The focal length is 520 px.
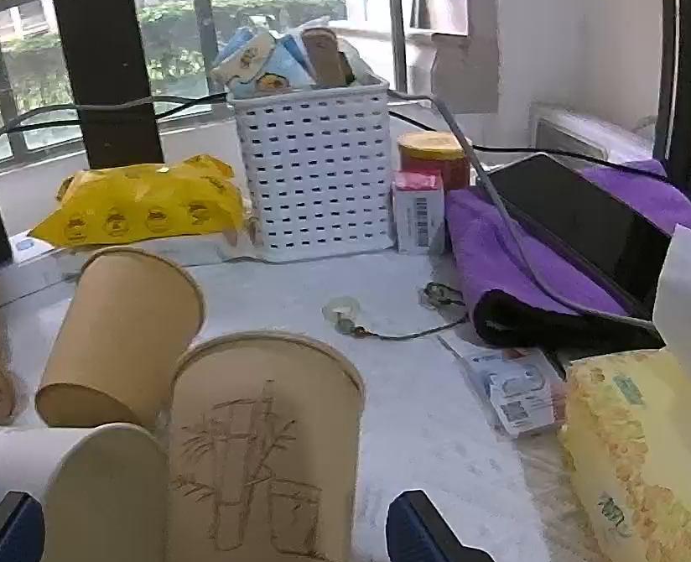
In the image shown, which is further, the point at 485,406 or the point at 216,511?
the point at 485,406

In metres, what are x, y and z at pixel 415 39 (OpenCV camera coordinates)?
(0.327, -0.966, 1.924)

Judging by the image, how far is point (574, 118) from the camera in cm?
185.8

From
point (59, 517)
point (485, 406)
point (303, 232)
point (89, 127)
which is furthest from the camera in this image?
point (89, 127)

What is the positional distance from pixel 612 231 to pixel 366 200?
164 mm

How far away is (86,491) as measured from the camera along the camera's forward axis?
12.1 centimetres

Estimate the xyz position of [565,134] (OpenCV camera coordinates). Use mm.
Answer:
(922, -606, 1931)

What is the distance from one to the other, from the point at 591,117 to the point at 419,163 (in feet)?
6.44

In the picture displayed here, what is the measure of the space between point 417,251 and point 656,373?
8.04 inches

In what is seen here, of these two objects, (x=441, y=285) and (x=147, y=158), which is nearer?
(x=441, y=285)

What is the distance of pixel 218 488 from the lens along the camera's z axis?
13.0 cm

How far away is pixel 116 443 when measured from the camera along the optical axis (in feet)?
0.44

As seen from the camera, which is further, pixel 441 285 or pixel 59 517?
pixel 441 285

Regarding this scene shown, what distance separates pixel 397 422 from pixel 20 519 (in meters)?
0.17

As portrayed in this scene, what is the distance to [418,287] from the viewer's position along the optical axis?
1.056 ft

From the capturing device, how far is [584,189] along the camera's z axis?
1.085 feet

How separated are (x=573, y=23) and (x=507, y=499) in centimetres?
233.6

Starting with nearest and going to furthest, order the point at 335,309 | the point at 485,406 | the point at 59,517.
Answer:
1. the point at 59,517
2. the point at 485,406
3. the point at 335,309

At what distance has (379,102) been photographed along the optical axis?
0.32 metres

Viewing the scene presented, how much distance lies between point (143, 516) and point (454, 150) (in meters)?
0.31

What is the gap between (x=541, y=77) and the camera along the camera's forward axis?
200.9 cm

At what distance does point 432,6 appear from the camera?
6.432 feet

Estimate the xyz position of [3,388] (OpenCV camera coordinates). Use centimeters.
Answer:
(-15.7, 4.8, 19.9)
